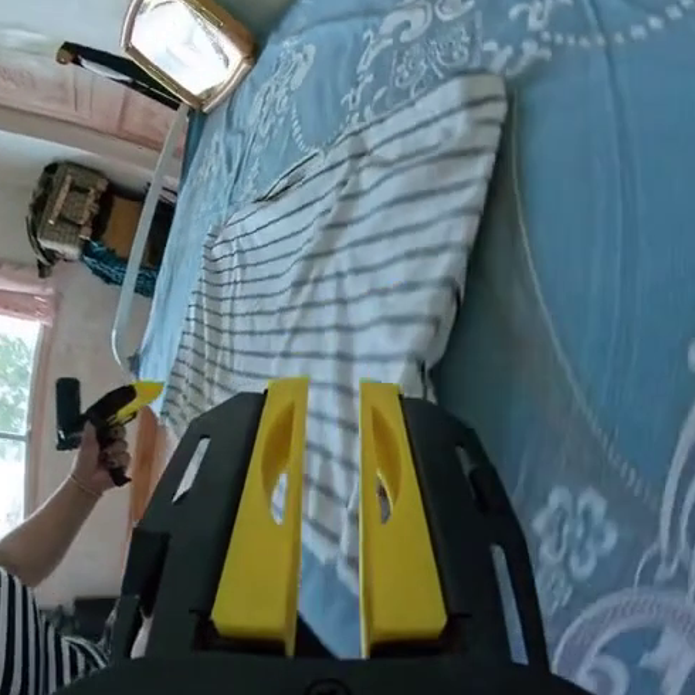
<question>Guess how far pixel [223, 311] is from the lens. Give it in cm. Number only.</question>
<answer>66.3</answer>
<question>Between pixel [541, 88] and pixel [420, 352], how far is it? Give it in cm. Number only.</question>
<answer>23.4</answer>
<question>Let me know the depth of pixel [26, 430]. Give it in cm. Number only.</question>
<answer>314.8</answer>
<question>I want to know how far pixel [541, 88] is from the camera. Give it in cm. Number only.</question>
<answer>25.7</answer>
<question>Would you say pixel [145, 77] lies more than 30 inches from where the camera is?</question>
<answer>Yes.</answer>
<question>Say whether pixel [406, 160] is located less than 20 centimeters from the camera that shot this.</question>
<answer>No.</answer>
